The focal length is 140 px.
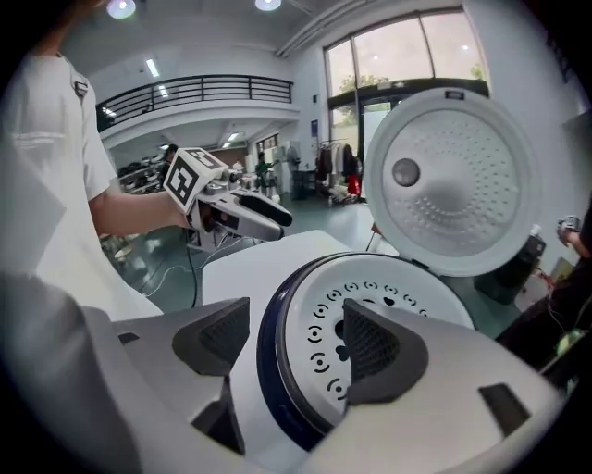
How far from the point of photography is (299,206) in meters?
3.37

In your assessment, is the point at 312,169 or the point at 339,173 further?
the point at 312,169

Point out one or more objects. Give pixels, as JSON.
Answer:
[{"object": "round white perforated steamer tray", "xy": [393, 281]}, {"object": "round dark-blue rice cooker", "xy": [271, 376]}]

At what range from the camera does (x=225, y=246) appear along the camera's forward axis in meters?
2.04

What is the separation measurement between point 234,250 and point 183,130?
4485 mm

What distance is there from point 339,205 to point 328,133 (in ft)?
6.56

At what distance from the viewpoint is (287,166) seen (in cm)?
430.6

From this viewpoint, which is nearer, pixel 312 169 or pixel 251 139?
pixel 312 169

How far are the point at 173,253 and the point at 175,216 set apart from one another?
255.6 cm

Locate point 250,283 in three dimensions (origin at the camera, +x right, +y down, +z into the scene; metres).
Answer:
(-0.155, 0.178, 0.447)

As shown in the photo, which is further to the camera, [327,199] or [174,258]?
[327,199]

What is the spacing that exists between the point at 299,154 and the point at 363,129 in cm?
221.2

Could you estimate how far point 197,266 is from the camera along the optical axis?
164.9 cm

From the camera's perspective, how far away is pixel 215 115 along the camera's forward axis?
2566mm

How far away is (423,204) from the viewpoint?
16.8 cm

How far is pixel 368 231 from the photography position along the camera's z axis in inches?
84.10

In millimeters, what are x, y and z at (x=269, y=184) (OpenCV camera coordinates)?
(-719, -1285, 3705)

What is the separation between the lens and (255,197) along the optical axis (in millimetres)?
237
